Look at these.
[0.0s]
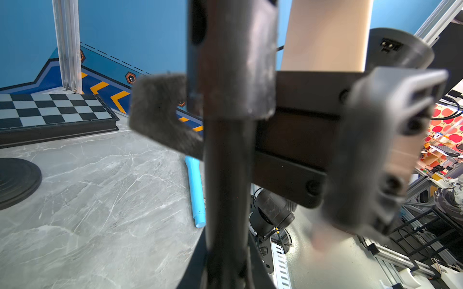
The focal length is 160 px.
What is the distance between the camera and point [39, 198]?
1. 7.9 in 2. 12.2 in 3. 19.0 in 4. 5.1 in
2

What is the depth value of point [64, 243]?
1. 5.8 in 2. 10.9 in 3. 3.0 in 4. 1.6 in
2

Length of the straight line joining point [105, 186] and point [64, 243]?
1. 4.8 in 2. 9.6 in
1

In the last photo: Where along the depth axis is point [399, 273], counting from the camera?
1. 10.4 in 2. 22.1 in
2

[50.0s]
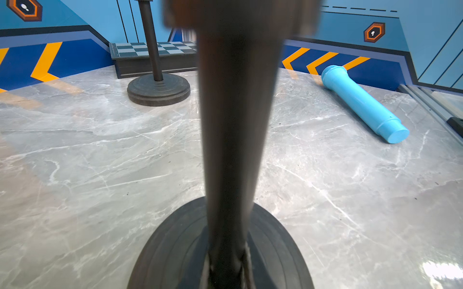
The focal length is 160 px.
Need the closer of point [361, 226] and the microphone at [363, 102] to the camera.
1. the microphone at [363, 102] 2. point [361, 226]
2

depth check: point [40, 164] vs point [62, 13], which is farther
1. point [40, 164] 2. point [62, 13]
2

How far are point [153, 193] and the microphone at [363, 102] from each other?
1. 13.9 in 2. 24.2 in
1

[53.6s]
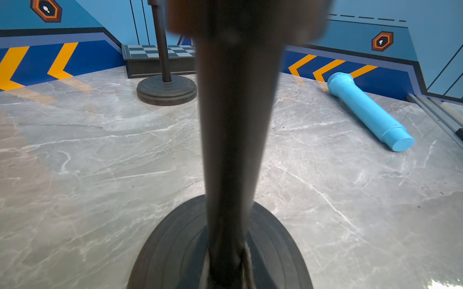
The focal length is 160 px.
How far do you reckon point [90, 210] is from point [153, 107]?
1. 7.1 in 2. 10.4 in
1

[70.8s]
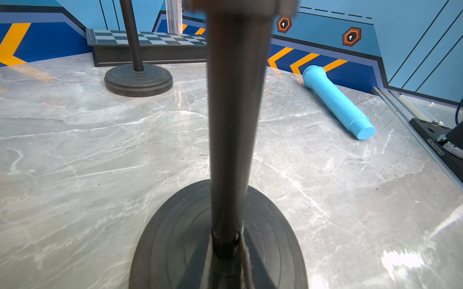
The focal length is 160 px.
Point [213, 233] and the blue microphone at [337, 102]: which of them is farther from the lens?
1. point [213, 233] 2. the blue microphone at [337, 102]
2

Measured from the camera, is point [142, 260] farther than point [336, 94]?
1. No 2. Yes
1

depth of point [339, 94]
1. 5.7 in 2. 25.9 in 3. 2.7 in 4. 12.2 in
4

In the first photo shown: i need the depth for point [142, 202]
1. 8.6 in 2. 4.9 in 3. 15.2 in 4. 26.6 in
3

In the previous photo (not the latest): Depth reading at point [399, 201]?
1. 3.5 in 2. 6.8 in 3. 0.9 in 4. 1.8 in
2

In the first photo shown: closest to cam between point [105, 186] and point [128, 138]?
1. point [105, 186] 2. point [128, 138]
1

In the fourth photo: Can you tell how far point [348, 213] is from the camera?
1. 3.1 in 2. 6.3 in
2

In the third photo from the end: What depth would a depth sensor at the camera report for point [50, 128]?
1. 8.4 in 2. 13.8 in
1

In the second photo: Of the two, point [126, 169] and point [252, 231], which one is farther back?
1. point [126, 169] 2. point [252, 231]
1

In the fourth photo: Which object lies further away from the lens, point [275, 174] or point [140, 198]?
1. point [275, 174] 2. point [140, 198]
1

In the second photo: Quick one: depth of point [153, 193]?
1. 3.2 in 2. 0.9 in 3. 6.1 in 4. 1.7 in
3

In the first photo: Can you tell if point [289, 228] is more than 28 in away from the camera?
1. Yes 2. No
2

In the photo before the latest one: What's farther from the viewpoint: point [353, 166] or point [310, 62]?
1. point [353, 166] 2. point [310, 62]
2

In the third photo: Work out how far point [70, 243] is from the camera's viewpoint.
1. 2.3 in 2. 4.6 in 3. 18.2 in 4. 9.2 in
2

